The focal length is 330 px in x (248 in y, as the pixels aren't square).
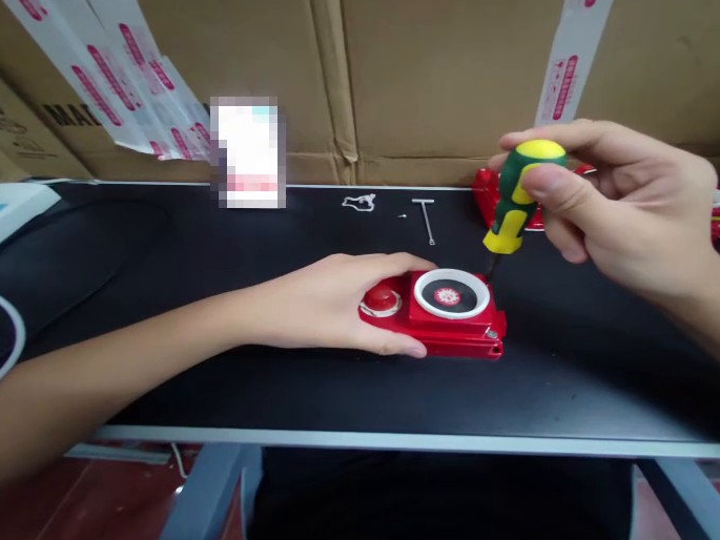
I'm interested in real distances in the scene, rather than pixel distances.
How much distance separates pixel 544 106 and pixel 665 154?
0.285 metres

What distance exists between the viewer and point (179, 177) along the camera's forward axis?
0.505m

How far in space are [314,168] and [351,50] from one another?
0.187 meters

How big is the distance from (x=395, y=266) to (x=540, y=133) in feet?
0.465

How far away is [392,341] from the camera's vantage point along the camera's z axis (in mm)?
229

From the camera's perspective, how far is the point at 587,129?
14.3 centimetres

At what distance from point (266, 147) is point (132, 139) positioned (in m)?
0.185

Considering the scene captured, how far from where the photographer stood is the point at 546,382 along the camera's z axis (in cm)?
24.9

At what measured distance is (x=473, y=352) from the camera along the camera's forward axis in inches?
10.12

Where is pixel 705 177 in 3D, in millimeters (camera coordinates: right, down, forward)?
(160, -57, 133)

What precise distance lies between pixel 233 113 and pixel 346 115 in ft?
0.432

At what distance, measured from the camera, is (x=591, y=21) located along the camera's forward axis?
0.870 feet

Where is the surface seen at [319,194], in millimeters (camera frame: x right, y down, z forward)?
(-54, -138, 444)

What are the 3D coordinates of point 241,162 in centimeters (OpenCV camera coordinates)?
(-14.1, -17.3, 39.6)

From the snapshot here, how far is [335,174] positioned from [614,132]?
0.375 metres

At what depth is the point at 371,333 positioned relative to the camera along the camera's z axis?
0.229m

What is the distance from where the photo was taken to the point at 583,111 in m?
0.339

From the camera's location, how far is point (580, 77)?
0.311m
